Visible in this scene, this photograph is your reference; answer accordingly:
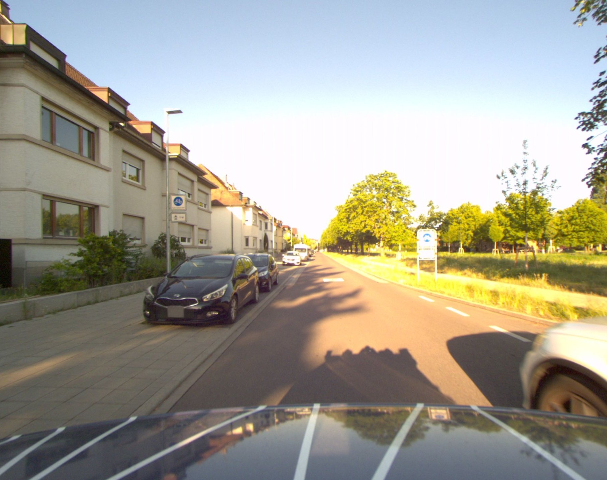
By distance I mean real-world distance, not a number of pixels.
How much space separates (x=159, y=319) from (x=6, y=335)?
307cm

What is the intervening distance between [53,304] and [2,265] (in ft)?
7.55

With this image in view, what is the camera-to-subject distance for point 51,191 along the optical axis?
33.4ft

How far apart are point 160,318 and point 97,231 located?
28.2ft

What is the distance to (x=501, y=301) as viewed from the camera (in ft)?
24.2

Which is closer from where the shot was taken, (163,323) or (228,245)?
(163,323)

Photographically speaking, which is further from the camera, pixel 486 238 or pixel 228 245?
pixel 486 238

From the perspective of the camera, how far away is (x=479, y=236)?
214 ft

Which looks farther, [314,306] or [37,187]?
[37,187]

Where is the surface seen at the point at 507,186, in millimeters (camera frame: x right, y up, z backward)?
(9183, 2384, -13348)

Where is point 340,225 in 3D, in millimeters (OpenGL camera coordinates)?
(7613, 2845, -61243)

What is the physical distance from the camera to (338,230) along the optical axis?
6322 centimetres

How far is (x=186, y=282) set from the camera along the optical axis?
269 inches

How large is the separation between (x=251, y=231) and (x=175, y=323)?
33.0 metres

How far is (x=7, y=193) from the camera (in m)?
9.20

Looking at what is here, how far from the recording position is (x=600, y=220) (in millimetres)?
46316

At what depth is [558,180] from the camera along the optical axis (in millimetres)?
12173

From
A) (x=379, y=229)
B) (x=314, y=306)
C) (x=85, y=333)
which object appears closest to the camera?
(x=85, y=333)

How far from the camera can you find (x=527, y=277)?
11.2m

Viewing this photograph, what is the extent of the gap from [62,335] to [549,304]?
10256 mm

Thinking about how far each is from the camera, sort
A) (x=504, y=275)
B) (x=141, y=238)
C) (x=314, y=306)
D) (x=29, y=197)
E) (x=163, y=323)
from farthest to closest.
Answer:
(x=141, y=238) > (x=504, y=275) > (x=29, y=197) > (x=314, y=306) > (x=163, y=323)

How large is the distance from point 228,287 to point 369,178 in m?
38.1

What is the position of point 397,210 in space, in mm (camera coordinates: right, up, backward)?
(13064, 4025, -41695)
